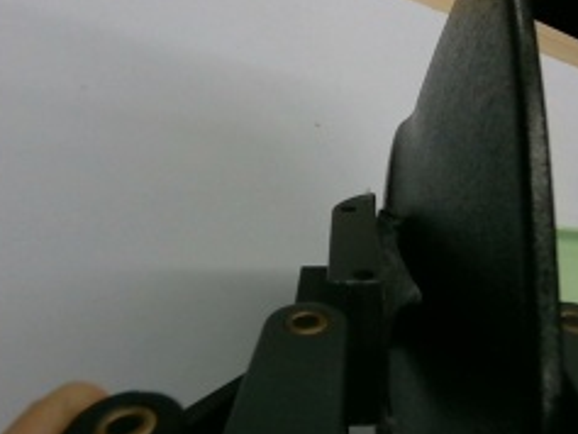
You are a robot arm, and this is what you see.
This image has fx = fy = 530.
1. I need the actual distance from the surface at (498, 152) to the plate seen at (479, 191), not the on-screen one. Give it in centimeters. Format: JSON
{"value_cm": 0.7}
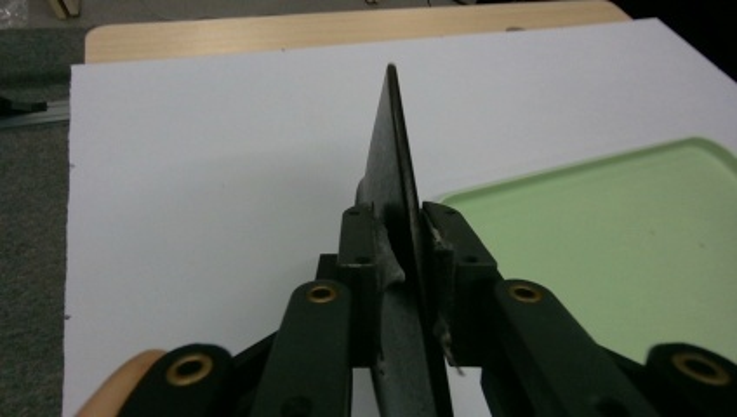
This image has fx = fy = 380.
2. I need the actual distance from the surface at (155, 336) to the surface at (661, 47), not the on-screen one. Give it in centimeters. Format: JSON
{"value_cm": 71.0}
